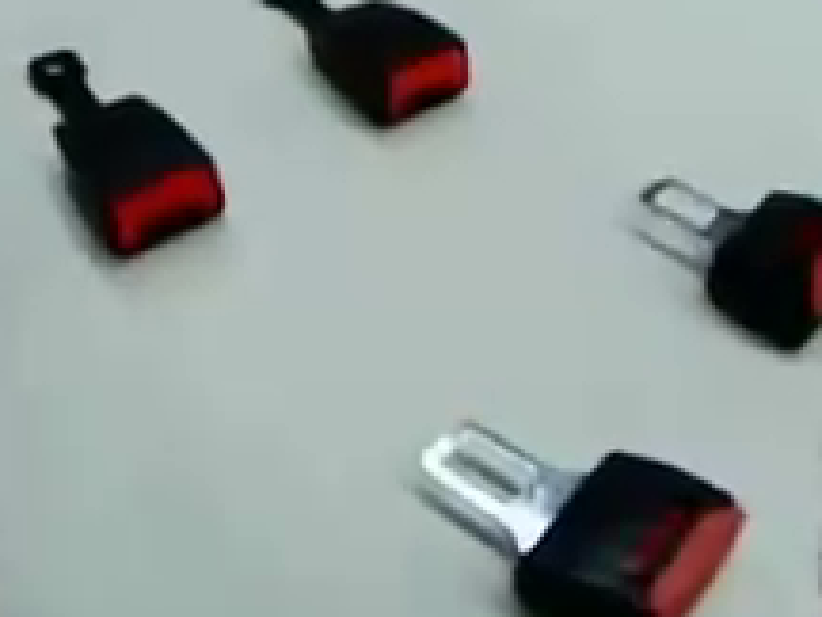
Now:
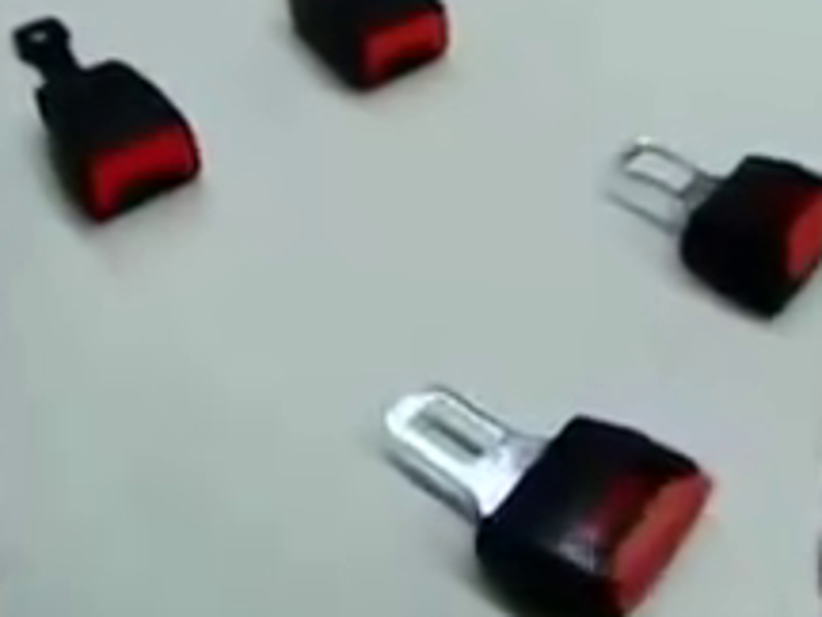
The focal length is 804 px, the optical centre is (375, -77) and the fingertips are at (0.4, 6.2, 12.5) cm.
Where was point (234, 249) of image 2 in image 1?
[258, 288]
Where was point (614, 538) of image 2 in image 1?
[653, 571]
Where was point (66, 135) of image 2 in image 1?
[86, 170]
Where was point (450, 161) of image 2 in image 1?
[473, 200]
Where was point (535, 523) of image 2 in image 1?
[574, 558]
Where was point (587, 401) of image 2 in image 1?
[622, 437]
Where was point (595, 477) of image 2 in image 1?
[636, 512]
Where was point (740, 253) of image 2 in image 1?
[764, 289]
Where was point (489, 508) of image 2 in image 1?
[526, 544]
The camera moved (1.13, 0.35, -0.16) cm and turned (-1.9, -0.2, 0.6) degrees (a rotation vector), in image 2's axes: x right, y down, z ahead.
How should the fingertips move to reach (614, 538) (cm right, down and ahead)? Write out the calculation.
Match in image 1: (653, 571)
Lens distortion: too large to triangulate
Depth by eye: about 13.8 cm
Right of the camera: about 5.5 cm
Down from the camera: about 14.1 cm
From the fingertips = (right, down, depth) - fingertips = (5.5, 14.1, 13.8) - (0.4, 6.2, 12.5) = (5.1, 7.9, 1.3) cm
Between the fingers? no
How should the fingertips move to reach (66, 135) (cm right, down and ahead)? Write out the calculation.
Match in image 1: (86, 170)
Lens distortion: too large to triangulate
Depth by eye: about 28.3 cm
Right of the camera: about -11.8 cm
Down from the camera: about 8.1 cm
From the fingertips = (right, down, depth) - fingertips = (-11.8, 8.1, 28.3) - (0.4, 6.2, 12.5) = (-12.2, 1.9, 15.8) cm
Between the fingers? no
